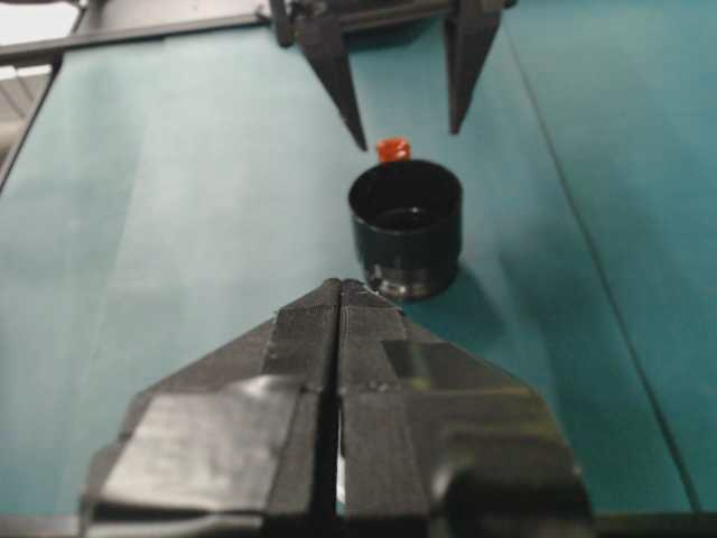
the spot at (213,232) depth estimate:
535 mm
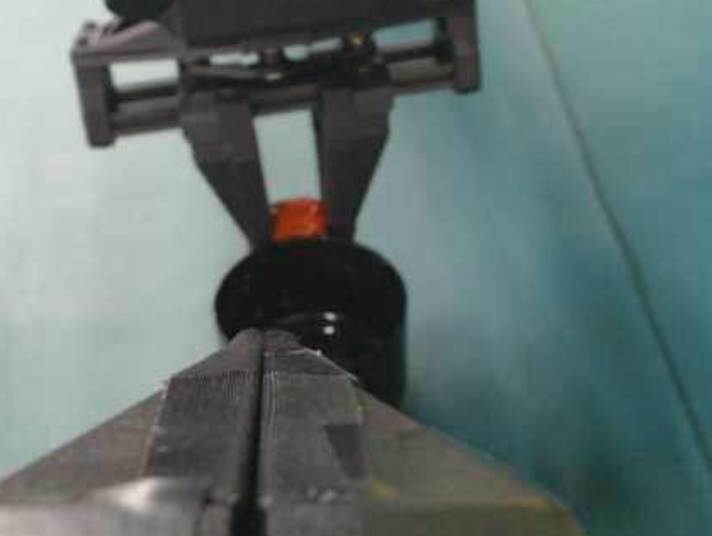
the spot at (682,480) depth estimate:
401 mm
